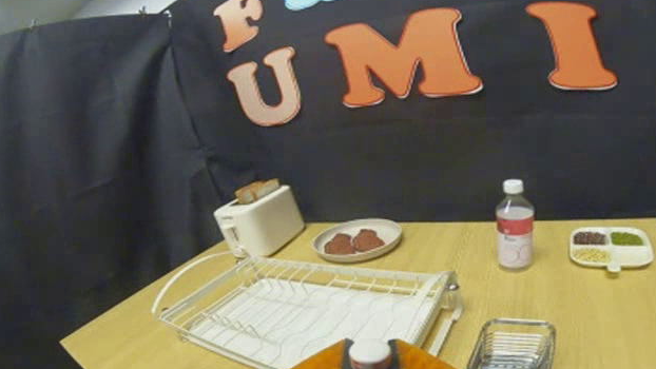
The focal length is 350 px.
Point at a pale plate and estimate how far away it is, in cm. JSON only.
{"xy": [386, 229], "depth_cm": 78.9}
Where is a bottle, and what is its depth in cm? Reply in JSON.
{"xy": [513, 210], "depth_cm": 49.3}
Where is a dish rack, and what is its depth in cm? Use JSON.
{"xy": [278, 308], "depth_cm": 58.4}
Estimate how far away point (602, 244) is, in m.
0.515
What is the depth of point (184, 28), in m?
0.913
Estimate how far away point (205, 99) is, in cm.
101.6
